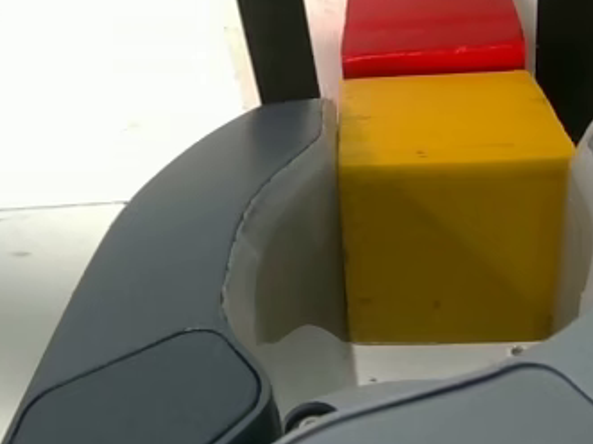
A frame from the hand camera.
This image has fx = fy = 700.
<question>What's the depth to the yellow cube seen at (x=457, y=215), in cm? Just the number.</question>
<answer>11.1</answer>
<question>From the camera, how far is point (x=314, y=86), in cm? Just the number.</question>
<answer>20.1</answer>
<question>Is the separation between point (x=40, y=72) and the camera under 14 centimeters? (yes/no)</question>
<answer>no</answer>
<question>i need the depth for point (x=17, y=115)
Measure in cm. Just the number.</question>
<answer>21.9</answer>
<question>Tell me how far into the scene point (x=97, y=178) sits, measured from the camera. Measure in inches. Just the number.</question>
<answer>9.2</answer>
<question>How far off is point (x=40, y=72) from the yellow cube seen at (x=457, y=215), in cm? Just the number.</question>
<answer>14.6</answer>
